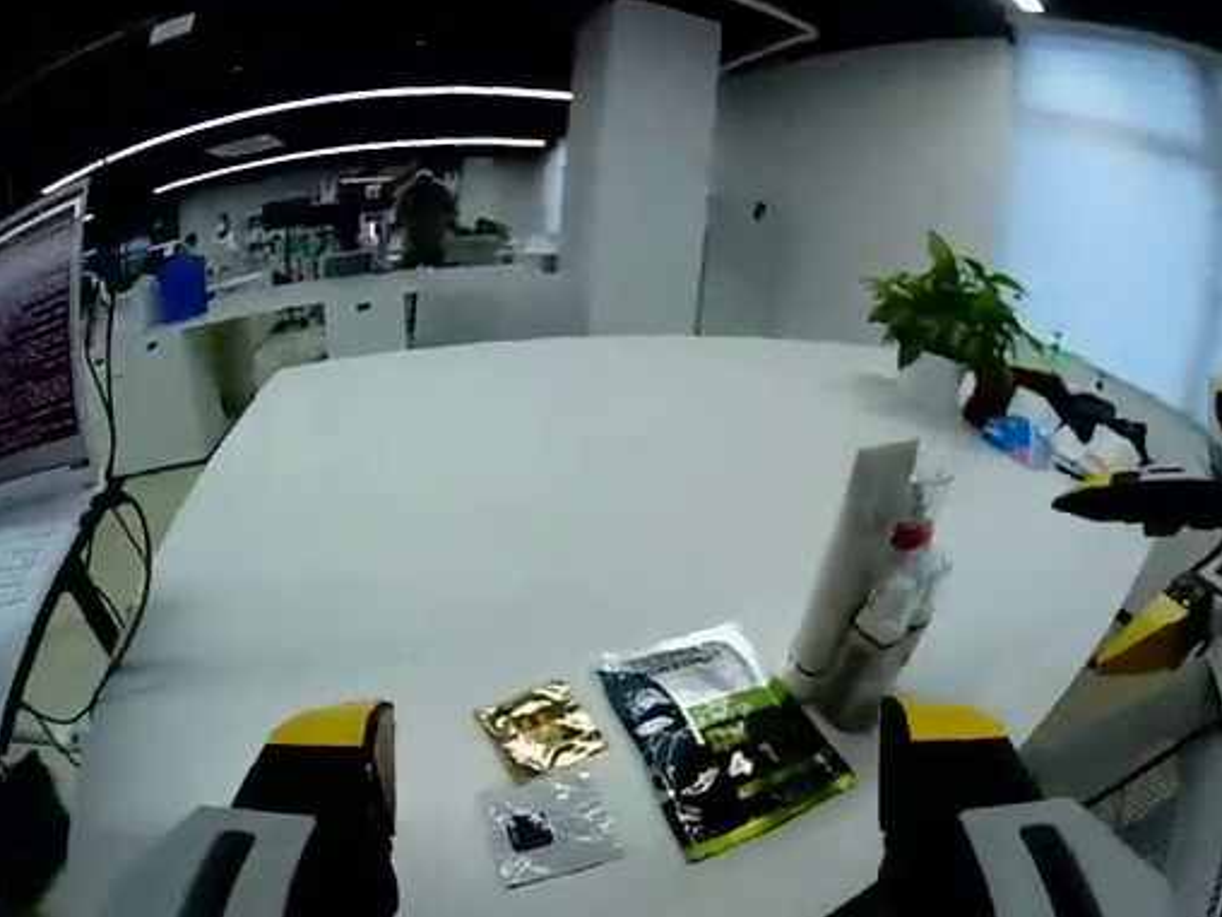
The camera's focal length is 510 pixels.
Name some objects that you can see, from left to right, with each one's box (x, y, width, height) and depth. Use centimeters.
- gold foil packet: [476, 679, 130, 103]; 28.5 cm
- green black foil packet: [597, 626, 259, 236]; 27.0 cm
- clear plastic bottle: [815, 517, 133, 217]; 25.0 cm
- green potted plant: [866, 231, 178, 195]; 81.2 cm
- blue plastic package: [981, 414, 70, 55]; 74.0 cm

